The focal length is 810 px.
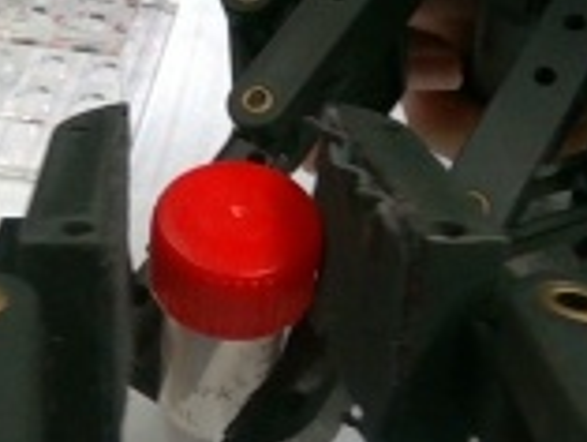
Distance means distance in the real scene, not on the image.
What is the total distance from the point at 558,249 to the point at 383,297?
5.0cm

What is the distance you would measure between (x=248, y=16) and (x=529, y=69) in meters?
0.047

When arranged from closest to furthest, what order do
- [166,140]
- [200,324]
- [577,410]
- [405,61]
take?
[577,410]
[200,324]
[405,61]
[166,140]

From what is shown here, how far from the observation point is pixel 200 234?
0.103 m

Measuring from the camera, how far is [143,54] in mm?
380

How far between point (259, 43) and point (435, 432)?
0.274ft

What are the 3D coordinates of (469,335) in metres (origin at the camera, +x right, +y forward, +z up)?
(0.015, 0.078, -0.010)

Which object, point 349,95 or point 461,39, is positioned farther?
point 461,39

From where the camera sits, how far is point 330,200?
100 millimetres

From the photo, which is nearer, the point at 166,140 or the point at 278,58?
the point at 278,58

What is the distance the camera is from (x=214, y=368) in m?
0.110

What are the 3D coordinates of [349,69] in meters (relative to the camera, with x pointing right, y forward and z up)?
(0.010, 0.147, 0.027)

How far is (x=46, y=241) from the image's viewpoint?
0.071 m

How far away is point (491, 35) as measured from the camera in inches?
6.69

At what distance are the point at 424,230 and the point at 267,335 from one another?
0.037m

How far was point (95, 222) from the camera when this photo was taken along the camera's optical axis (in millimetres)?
74

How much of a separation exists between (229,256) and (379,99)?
7.4cm

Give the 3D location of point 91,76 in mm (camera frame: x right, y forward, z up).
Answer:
(-89, 348, 64)

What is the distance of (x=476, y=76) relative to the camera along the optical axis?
184mm

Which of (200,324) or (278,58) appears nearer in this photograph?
(200,324)

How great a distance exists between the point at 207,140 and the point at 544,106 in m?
0.257

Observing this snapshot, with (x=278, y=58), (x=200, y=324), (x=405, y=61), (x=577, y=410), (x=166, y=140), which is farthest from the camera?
(x=166, y=140)

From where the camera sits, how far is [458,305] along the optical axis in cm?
7.7
